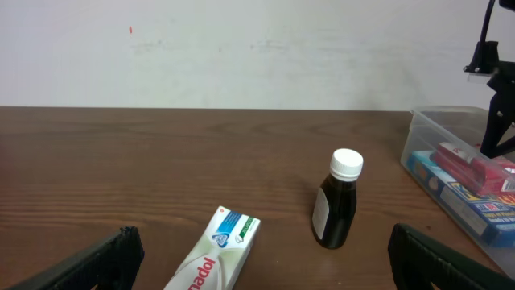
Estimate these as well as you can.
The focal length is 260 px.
Suppose the arm on whichever side of the frame is closer handles the dark bottle near (x=335, y=206). Is that the left-side arm? Answer: no
Would the dark bottle near (x=335, y=206) appear on the left or right if this photo were shown unmirrored? Answer: right
